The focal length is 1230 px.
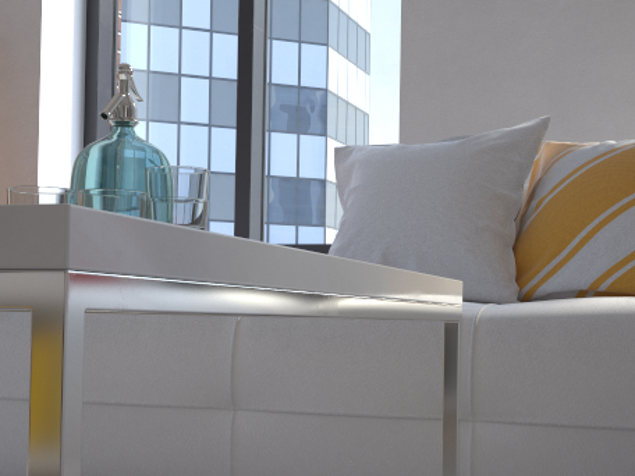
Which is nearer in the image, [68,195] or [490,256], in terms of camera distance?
[68,195]

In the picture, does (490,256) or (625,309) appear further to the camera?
(490,256)

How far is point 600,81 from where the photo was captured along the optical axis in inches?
150

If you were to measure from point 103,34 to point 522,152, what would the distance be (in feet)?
7.82

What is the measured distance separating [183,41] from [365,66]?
729 millimetres

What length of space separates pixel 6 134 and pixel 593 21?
204 cm

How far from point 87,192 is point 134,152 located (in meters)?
0.16

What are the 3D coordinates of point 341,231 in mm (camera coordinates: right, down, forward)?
(54, -14, 2810)

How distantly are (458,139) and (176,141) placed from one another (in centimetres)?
198

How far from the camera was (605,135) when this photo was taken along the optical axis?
12.4 ft

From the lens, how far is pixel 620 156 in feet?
8.70

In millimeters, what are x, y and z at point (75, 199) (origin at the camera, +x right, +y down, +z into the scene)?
(-297, -47, 1502)

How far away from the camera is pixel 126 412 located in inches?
85.3

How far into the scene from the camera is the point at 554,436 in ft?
6.42

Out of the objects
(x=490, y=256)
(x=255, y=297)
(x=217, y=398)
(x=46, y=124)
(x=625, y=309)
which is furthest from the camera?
(x=46, y=124)

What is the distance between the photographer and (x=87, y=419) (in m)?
2.19

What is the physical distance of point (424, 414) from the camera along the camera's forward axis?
2.02 m

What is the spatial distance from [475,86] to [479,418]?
2.06 m

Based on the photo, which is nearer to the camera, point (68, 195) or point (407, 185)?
point (68, 195)

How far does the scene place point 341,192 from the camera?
9.93 feet

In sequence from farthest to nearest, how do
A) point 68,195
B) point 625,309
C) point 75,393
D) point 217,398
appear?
point 217,398 > point 625,309 > point 68,195 > point 75,393

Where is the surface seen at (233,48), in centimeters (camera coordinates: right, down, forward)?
(-32, -71, 465)

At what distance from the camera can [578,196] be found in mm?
2624
